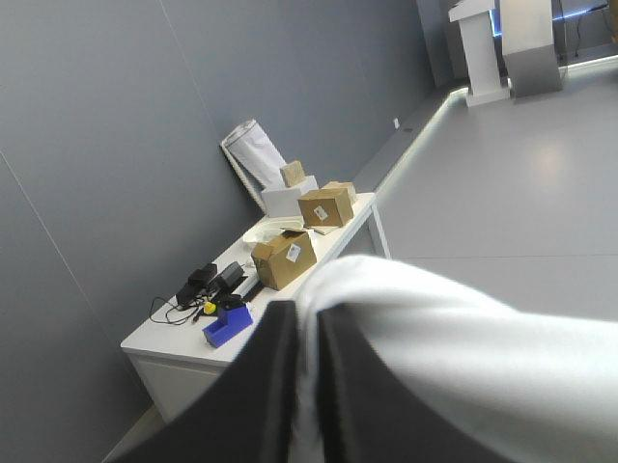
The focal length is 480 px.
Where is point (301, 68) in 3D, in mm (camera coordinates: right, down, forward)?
(-26, -1020, 3507)

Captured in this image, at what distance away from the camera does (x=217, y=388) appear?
78 millimetres

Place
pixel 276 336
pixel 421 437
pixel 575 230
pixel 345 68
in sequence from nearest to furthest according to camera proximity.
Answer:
pixel 421 437
pixel 276 336
pixel 575 230
pixel 345 68

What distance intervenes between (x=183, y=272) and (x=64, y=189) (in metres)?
0.729

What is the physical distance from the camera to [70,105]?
1.923 meters

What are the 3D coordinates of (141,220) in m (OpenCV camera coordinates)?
(-0.747, 0.059, 2.183)

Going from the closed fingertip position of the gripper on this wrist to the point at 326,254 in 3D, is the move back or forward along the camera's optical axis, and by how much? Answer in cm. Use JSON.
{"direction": "forward", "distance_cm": 184.3}

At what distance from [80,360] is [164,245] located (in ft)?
1.997

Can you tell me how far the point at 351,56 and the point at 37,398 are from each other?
356.0 centimetres

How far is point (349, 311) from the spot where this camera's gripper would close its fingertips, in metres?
0.013

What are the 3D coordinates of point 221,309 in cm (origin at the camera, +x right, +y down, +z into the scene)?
(-29.4, 35.7, 167.6)

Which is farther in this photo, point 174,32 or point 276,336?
point 174,32

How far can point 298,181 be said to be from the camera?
2.493 m

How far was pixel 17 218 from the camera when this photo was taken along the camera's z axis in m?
1.731

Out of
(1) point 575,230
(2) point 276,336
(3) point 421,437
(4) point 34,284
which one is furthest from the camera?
(1) point 575,230

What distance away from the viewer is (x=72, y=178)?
1.917 m

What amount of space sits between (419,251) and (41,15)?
233.7cm

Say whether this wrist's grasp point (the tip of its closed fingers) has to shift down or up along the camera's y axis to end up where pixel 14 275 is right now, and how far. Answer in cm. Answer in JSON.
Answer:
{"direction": "down", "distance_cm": 21.0}

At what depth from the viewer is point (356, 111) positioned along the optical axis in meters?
4.380

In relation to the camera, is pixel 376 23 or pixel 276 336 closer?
pixel 276 336

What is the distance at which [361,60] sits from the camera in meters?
4.511

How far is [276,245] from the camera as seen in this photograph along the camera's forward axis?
183.0 cm

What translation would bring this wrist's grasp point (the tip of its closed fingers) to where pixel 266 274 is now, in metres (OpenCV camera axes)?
(-0.149, 0.221, 1.672)

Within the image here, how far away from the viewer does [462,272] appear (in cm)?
266.6

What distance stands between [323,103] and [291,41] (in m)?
0.579

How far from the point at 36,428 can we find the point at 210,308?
76.8 centimetres

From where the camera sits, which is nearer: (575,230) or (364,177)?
(575,230)
